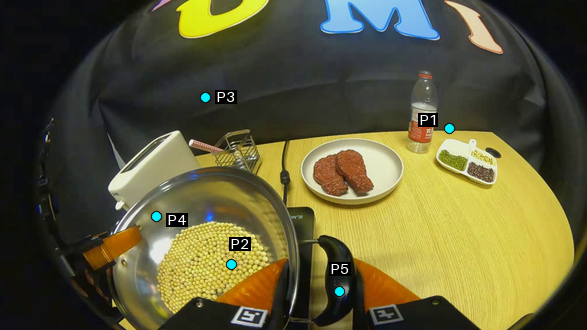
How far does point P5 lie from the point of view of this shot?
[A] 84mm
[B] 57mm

[A]

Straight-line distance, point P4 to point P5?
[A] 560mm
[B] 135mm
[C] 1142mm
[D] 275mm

[D]

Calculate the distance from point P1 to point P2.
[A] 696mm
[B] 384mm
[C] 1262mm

[A]

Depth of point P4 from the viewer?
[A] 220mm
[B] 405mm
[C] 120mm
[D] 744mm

[A]

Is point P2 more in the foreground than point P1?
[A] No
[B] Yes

[B]

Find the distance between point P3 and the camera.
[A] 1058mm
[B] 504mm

[B]

